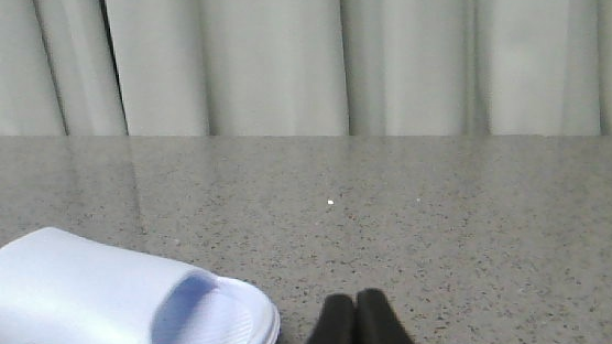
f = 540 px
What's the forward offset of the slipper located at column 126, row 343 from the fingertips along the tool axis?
0.082 metres
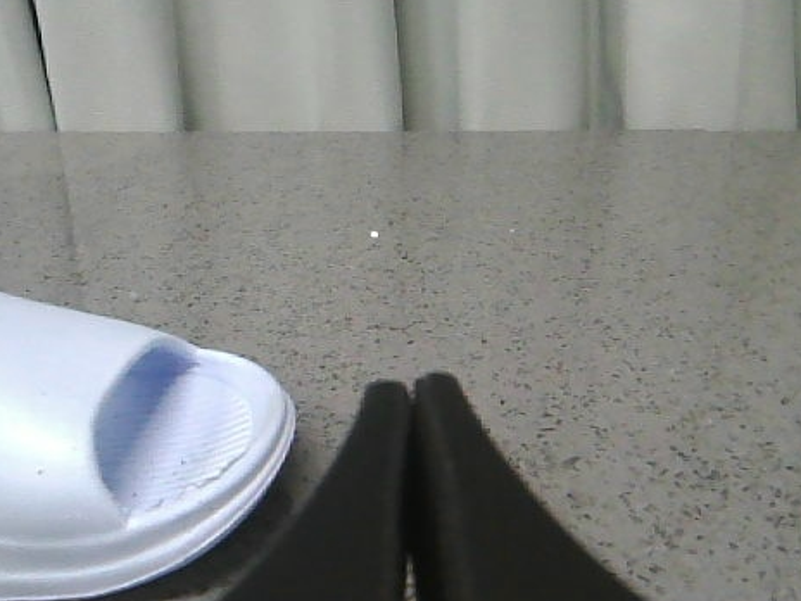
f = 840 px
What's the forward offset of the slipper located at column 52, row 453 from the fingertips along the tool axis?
0.081 metres
